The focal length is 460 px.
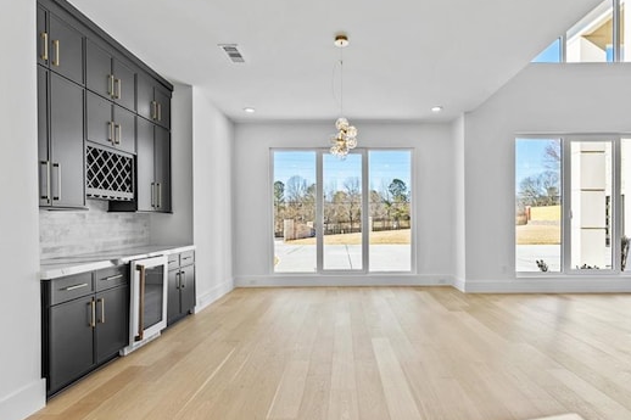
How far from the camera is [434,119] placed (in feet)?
25.2

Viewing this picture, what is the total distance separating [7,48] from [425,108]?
17.7 feet

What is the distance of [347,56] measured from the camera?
15.3 feet

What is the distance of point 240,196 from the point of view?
7956 mm

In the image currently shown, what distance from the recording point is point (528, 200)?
709 centimetres

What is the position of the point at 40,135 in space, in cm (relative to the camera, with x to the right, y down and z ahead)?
(-188, -51, 331)

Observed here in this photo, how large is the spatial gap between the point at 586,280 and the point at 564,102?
110 inches

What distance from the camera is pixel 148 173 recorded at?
17.2 ft

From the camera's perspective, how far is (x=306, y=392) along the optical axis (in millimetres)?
3065

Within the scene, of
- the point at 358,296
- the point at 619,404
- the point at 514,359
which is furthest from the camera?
the point at 358,296

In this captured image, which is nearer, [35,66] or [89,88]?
[35,66]

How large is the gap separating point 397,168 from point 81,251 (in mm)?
5153

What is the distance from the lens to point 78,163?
150 inches

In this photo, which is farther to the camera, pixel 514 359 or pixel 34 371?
pixel 514 359

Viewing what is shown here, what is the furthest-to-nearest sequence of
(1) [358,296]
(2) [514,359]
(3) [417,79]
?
1. (1) [358,296]
2. (3) [417,79]
3. (2) [514,359]

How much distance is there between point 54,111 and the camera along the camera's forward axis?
11.3ft

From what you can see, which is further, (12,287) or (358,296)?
(358,296)

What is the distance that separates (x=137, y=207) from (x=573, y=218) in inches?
248

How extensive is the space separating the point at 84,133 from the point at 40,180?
2.33ft

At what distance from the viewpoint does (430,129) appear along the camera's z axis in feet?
25.8

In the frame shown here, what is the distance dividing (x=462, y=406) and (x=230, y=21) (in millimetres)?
3390

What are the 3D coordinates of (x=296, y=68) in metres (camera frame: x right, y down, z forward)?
(-0.20, -1.53, 5.08)

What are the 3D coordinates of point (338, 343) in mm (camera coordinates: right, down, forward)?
(213, 1246, 4258)
